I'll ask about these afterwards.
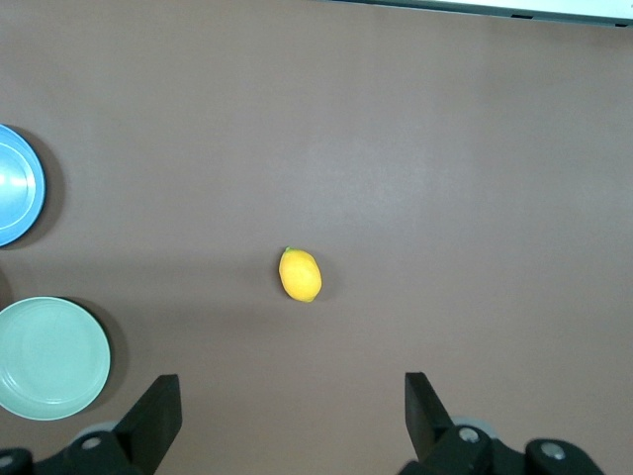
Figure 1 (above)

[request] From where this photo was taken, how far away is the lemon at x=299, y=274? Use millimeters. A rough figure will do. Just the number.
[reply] 576
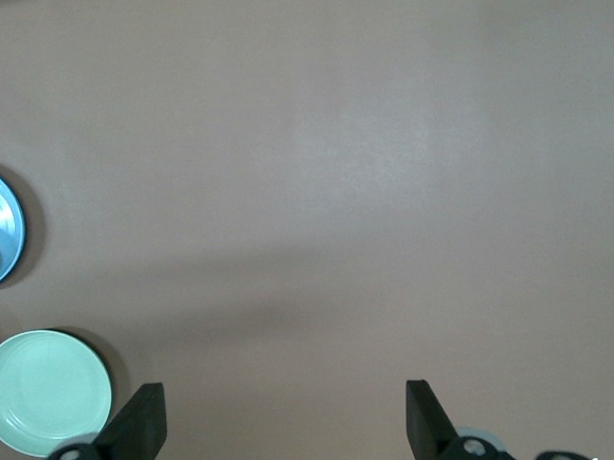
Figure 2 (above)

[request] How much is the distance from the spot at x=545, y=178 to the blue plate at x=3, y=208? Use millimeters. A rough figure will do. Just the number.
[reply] 796
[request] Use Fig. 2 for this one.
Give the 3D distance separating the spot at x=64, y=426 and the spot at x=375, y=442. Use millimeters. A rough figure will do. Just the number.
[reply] 480
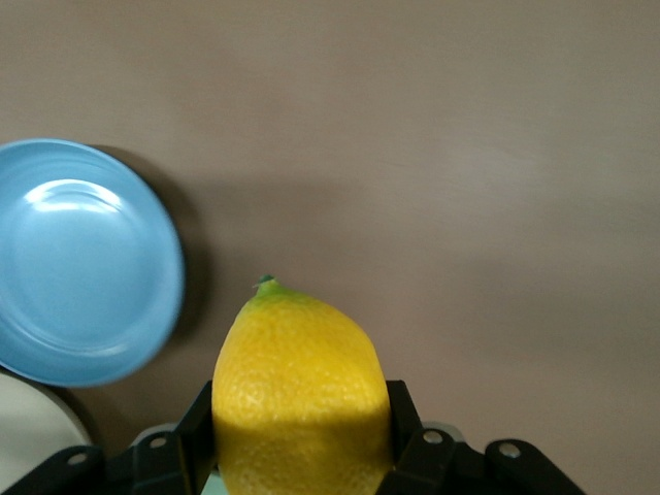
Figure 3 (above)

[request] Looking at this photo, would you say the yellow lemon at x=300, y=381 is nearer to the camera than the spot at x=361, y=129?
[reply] Yes.
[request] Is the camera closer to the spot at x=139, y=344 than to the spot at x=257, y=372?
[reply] No.
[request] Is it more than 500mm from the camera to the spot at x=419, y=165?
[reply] No.
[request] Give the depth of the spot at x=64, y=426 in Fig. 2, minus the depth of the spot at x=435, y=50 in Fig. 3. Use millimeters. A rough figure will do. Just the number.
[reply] 328
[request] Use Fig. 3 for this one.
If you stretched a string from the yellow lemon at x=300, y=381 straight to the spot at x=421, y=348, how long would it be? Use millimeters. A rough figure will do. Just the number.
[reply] 244
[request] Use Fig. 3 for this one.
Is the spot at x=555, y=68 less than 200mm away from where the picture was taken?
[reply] No.
